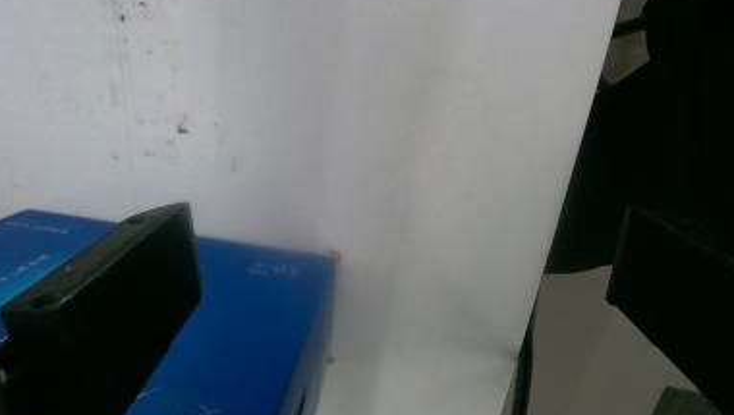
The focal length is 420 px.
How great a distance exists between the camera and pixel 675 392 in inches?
42.68

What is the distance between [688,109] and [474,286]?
250 mm

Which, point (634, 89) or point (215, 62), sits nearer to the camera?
point (215, 62)

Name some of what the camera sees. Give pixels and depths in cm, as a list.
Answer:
- box [232, 348]: 20.7 cm

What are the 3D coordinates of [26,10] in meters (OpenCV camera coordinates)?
(-0.219, -0.127, 0.263)

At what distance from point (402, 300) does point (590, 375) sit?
3.357ft

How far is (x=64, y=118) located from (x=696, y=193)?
1.642ft

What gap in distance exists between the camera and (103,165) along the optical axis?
0.297m

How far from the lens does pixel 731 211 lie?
0.358m

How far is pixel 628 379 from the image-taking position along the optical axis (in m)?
1.083

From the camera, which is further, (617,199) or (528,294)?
(617,199)

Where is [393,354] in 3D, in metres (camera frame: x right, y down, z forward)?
(0.020, 0.115, 0.330)

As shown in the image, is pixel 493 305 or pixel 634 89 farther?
pixel 634 89

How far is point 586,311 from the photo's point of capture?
1022 millimetres

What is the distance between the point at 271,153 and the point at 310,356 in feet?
0.435

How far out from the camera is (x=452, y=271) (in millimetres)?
299

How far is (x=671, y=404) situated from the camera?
109.8 cm

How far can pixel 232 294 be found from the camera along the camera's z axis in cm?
24.6
